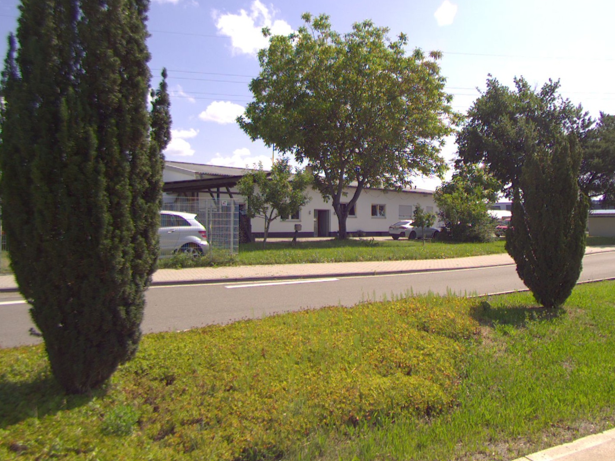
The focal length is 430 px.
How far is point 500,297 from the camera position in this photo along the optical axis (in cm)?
790

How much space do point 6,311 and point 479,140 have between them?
1269 inches

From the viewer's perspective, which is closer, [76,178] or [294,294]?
[76,178]

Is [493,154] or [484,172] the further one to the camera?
[493,154]

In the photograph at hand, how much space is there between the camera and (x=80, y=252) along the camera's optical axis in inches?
122

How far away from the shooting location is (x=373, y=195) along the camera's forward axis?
39024 mm

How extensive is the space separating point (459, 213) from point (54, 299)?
23974mm

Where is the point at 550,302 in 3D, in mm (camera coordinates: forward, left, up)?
(7042, -4105, -1177)

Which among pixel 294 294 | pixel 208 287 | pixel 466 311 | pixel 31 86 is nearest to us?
pixel 31 86

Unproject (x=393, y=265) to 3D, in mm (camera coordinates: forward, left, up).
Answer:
(13243, -2685, -1057)

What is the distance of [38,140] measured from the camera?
3026mm

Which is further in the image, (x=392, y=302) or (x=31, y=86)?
(x=392, y=302)

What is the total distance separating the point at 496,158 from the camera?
107ft

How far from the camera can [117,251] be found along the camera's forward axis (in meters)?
3.22

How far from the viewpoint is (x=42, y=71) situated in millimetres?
3091

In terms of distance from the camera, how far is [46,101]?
3082mm

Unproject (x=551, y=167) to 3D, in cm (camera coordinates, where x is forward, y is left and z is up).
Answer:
(684, -401, 99)

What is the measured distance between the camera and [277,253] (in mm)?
14308

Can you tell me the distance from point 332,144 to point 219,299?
1851 cm

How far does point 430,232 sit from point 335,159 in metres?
10.5

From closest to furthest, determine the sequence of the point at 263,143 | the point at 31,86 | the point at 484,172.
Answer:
1. the point at 31,86
2. the point at 263,143
3. the point at 484,172

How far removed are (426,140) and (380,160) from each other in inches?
175

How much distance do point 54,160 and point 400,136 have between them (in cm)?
1764
